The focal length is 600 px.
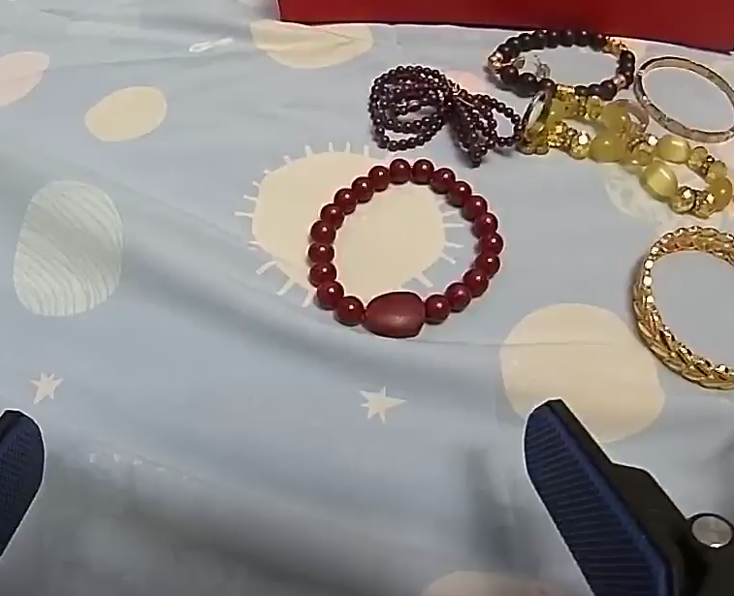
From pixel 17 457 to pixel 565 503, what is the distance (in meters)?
0.098

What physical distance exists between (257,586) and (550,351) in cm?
9.9

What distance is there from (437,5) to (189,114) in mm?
122

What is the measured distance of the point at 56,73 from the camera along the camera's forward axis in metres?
0.233

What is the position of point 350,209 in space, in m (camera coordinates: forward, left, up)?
(0.190, 0.005, 0.028)

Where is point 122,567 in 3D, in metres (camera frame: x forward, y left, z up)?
(0.125, 0.056, -0.067)

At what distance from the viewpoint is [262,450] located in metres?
0.147

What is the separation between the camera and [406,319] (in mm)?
165

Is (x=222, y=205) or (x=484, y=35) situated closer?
(x=222, y=205)

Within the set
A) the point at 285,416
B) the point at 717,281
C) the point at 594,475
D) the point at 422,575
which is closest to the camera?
the point at 594,475

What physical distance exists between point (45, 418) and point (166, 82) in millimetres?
150

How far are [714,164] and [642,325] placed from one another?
8.6 cm

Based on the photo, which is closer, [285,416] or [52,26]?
[285,416]

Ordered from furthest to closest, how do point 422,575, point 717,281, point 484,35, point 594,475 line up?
point 484,35 → point 717,281 → point 422,575 → point 594,475

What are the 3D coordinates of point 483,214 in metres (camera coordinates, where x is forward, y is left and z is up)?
(0.186, -0.037, 0.026)

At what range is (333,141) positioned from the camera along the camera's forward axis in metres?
0.209

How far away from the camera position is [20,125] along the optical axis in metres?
0.214

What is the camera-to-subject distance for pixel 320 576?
12.6cm

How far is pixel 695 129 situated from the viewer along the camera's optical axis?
221 mm

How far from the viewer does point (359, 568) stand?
127mm

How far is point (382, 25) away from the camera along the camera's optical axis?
251 mm

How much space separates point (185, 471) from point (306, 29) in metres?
0.195

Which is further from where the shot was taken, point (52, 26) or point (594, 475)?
point (52, 26)
